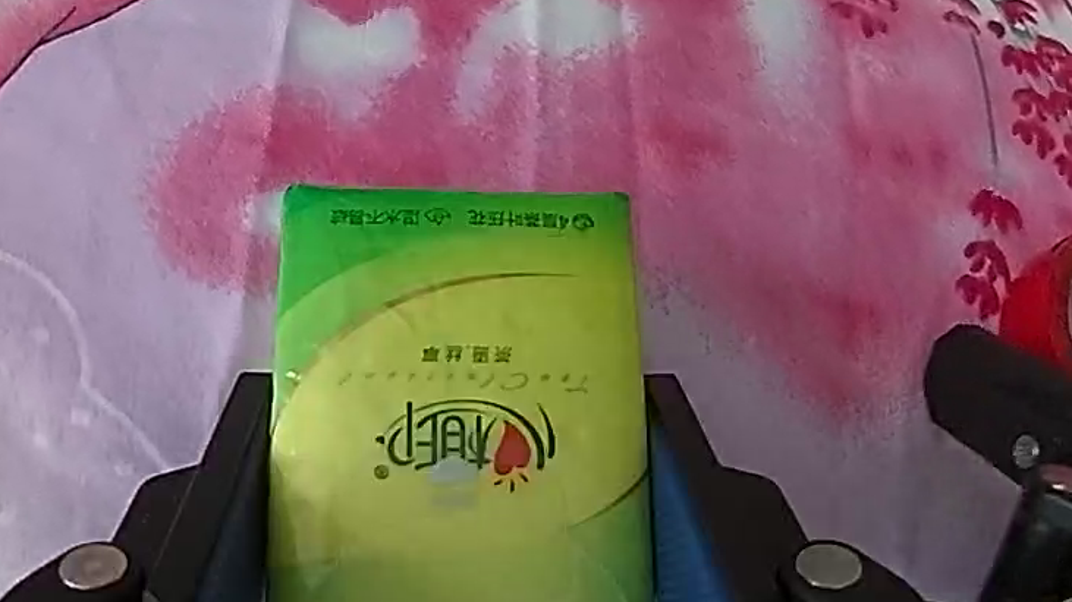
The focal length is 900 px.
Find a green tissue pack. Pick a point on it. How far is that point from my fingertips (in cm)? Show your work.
Where the fingertips would meet: pixel (447, 405), depth: about 13.1 cm
Green tissue pack: pixel (458, 437), depth: about 10.0 cm
Ahead = object depth - fingertip depth = 10.0 - 13.1 = -3.1 cm
Right of the fingertips: about 0.1 cm
Down from the fingertips: about -0.4 cm
Total distance = sqrt(ahead^2 + right^2 + down^2) = sqrt((-3.1)^2 + 0.1^2 + (-0.4)^2) = 3.1 cm
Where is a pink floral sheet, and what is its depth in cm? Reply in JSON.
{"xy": [15, 71], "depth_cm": 14.6}
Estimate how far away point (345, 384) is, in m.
0.10
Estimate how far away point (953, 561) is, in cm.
12.9
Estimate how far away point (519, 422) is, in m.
0.10
